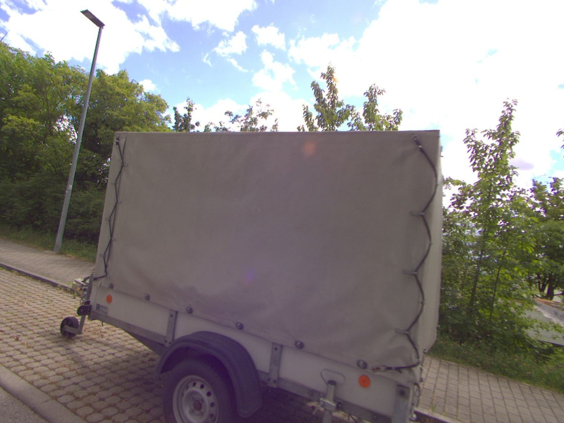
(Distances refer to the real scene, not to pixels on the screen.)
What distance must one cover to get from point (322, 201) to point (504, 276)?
231 inches

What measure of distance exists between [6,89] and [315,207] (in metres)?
14.7

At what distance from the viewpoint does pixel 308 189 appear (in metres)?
2.12

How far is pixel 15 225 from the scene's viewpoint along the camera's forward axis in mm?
11033

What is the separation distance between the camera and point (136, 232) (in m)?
2.68

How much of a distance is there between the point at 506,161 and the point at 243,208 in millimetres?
6439

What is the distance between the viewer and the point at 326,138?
2125 mm

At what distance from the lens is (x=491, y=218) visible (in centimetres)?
623

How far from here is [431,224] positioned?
184 centimetres

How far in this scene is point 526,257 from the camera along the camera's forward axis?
6.12 metres

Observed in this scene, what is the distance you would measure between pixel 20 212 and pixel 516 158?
43.0 ft

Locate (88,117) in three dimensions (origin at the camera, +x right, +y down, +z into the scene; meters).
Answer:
(-6.04, -2.81, 10.65)

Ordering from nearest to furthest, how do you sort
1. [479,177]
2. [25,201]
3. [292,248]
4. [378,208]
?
[378,208], [292,248], [479,177], [25,201]

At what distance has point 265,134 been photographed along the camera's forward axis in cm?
231

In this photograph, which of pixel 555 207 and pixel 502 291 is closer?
pixel 502 291

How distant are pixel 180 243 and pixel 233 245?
0.46m

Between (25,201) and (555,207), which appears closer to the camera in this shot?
(25,201)

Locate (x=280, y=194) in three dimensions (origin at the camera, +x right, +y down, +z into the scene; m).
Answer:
(-0.01, -0.10, 2.20)

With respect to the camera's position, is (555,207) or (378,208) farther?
(555,207)

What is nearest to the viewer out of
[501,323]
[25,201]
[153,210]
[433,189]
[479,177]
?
[433,189]

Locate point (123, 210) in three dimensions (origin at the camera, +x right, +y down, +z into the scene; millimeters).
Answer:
(-1300, -9, 2781)

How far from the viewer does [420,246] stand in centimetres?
186

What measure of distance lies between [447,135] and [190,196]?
1.69 metres
